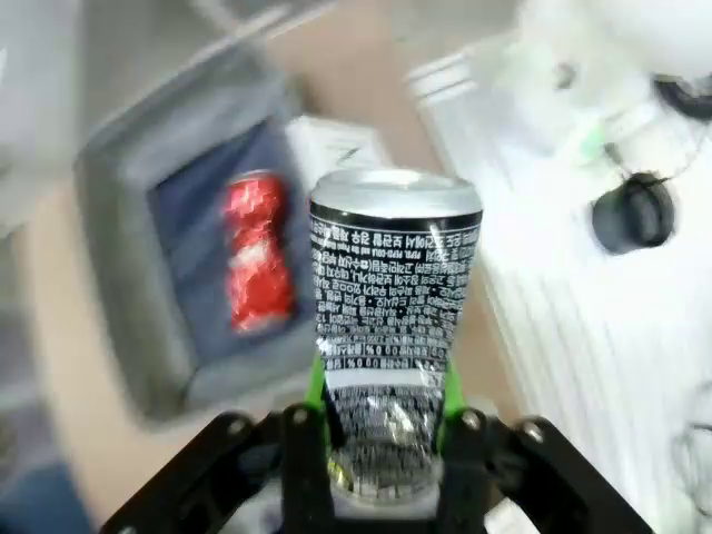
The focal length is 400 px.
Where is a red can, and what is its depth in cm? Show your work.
Pixel: (260, 292)
Edge pixels: (248, 172), (263, 325)
Apparent size = sqrt((263 - 248)^2 + (325 - 172)^2) = 154 px
Real size: about 14.8 cm
Depth = focal length * real size / apparent size = 400 * 14.8 / 154 = 38.4 cm
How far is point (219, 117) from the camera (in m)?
0.376
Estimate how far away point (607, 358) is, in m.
0.441
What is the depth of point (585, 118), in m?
0.355
